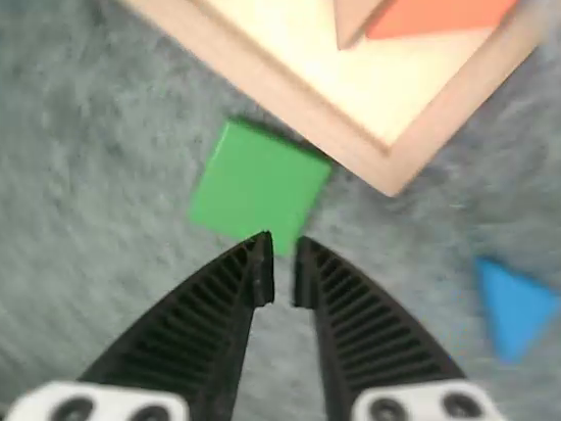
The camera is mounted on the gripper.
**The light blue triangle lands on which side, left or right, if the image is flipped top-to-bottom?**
Right

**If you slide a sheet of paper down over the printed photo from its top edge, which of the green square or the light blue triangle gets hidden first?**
The green square

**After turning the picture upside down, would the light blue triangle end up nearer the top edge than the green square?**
Yes

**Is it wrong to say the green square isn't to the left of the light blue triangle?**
Yes

